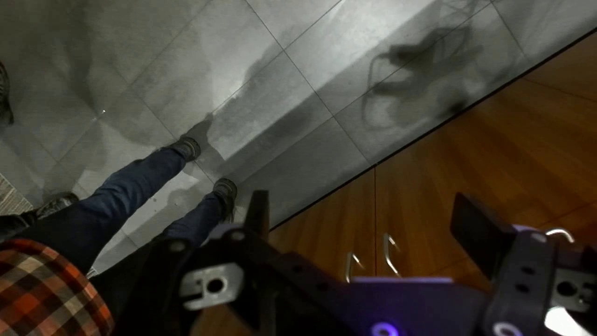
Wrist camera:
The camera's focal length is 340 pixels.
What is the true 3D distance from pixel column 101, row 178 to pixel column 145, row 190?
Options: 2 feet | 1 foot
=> 2 feet
